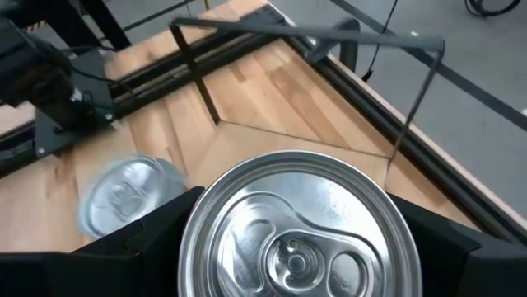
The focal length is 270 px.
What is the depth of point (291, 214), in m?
0.069
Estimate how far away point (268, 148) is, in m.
0.298
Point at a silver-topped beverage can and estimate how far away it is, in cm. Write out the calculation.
Location: (294, 231)
Endpoints: (187, 223), (406, 223)
Span in pixels = 406 - 187 = 219 px
Physical span: about 5.7 cm
Depth = focal length * physical span / span in pixels = 270 * 5.7 / 219 = 7.0 cm
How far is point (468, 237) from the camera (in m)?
0.064
